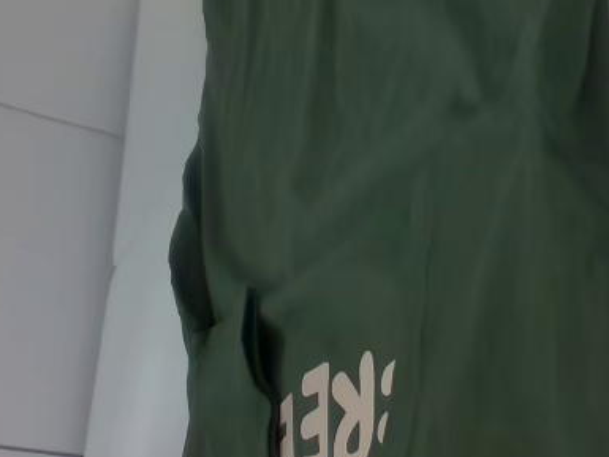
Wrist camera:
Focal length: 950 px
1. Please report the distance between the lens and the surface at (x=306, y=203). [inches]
21 inches
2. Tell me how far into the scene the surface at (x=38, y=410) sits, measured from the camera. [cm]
105 centimetres
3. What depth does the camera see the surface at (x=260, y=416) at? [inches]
20 inches
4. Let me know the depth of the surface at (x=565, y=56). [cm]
33 centimetres
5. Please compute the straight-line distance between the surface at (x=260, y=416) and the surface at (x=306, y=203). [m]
0.12 metres
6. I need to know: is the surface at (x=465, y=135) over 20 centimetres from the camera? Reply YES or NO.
YES
